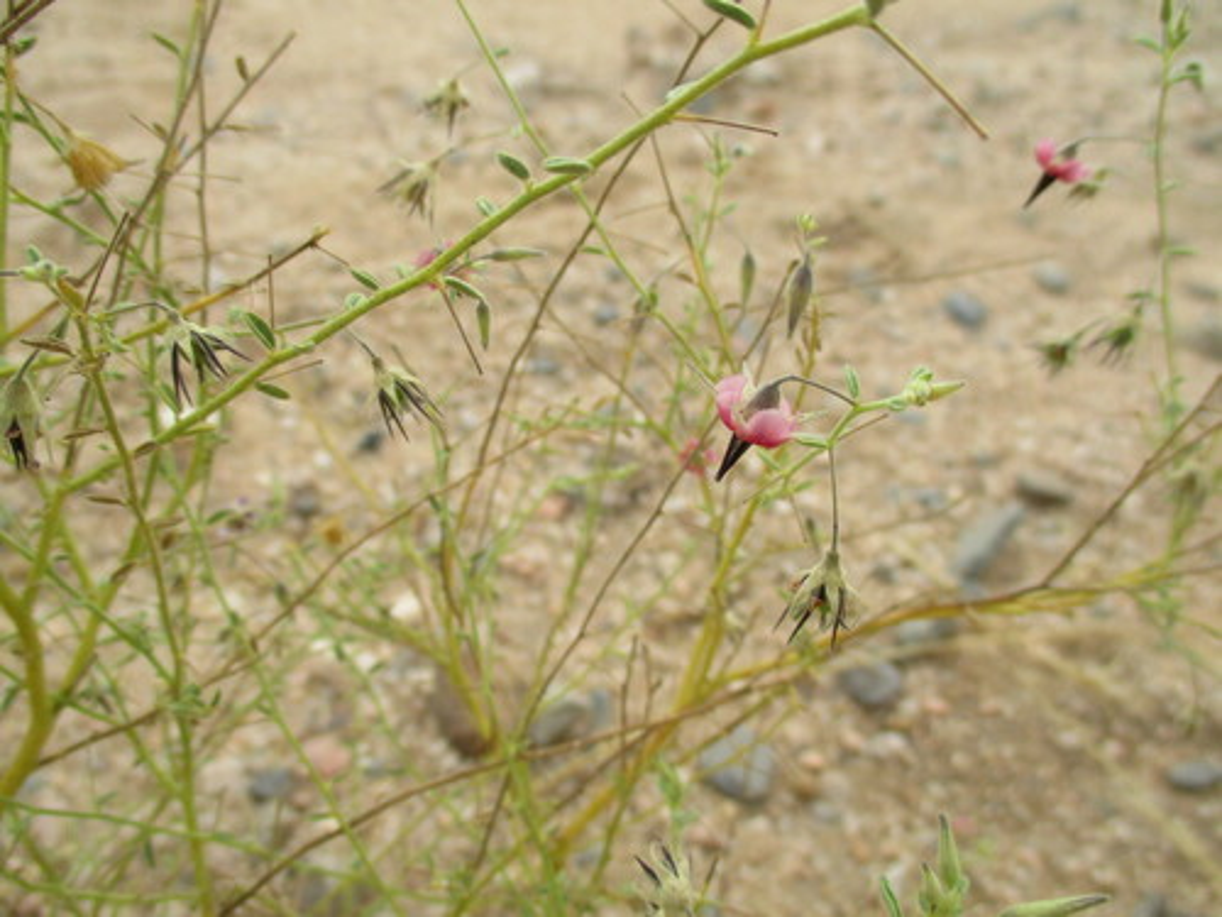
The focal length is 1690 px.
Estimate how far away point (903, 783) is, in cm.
35.5
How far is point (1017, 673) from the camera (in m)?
0.376
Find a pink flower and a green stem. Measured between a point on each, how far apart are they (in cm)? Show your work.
Pink flower: pixel (751, 416), depth ≈ 22.1 cm
Green stem: pixel (1164, 228), depth ≈ 30.4 cm
Difference in the image plane ≈ 8.9 cm
Depth difference = 30.4 - 22.1 = 8.3 cm
Total distance = √(difference in the image plane² + depth difference²) = √(8.9² + 8.3²) = 12.2 cm
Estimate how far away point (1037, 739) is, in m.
0.363
